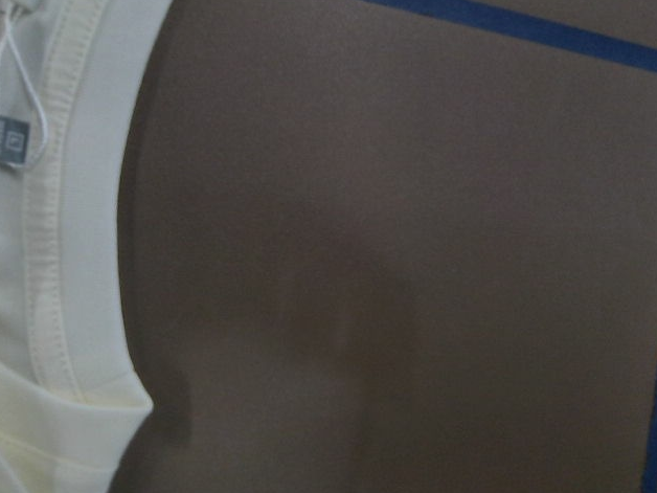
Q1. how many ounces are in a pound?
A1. 16 ounces

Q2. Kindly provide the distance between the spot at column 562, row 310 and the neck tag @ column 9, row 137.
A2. 21.4 cm

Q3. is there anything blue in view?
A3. yes, there's a blue strip near the top right.

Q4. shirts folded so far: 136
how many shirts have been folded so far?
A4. 136 shirts

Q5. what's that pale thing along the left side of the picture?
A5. a cream-coloured piece of clothing

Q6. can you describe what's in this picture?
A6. a pale garment with a small tag on a string lies at the left of a plain brownish surface with blue strips near its edges.

